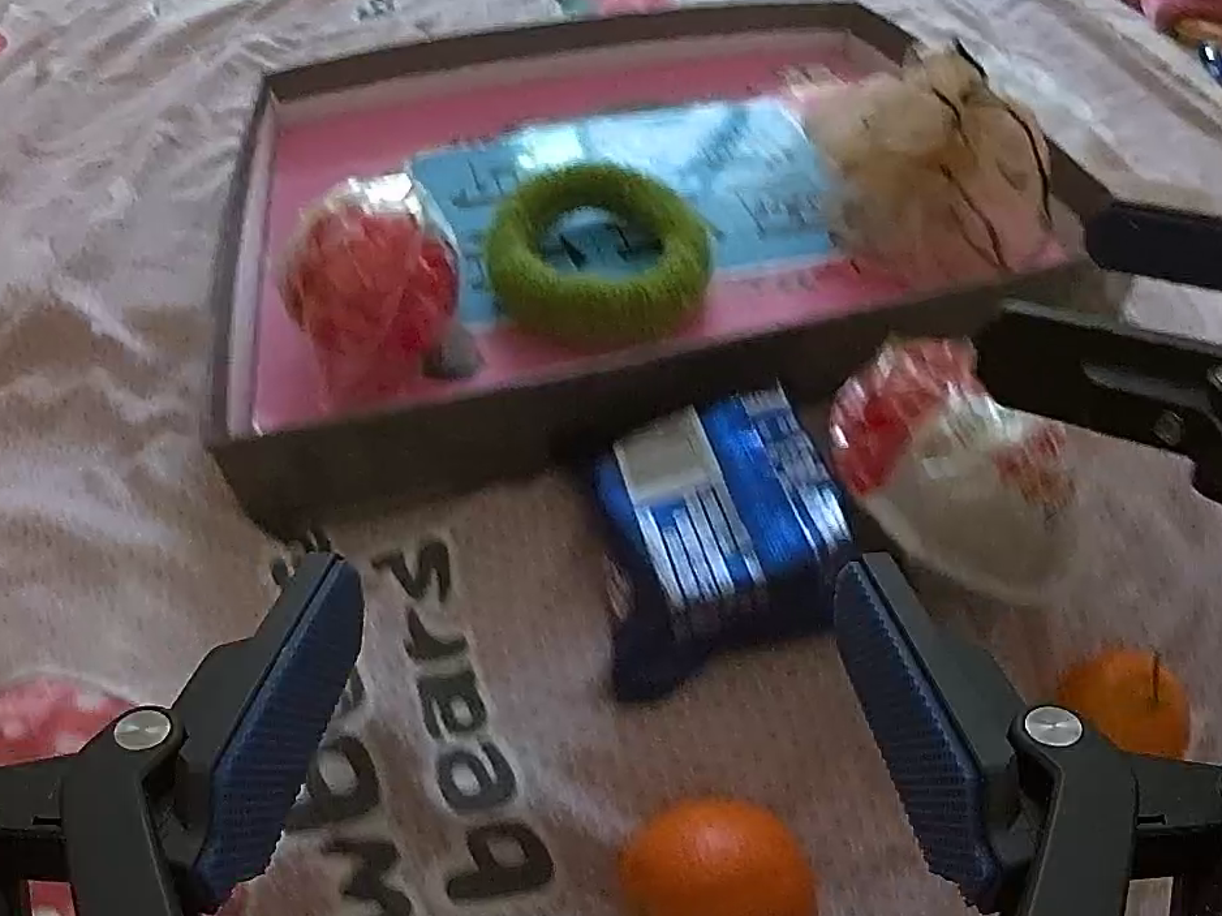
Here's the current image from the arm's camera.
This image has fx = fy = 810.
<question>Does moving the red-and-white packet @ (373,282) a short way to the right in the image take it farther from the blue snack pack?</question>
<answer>No.</answer>
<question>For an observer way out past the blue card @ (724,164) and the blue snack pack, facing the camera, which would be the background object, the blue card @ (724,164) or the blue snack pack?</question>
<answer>The blue snack pack.</answer>
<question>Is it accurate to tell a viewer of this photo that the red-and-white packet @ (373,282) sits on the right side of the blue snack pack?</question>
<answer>No.</answer>
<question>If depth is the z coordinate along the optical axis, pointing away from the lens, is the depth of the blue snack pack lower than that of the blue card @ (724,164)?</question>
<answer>Yes.</answer>
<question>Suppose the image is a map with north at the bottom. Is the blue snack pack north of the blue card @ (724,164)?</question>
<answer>Yes.</answer>
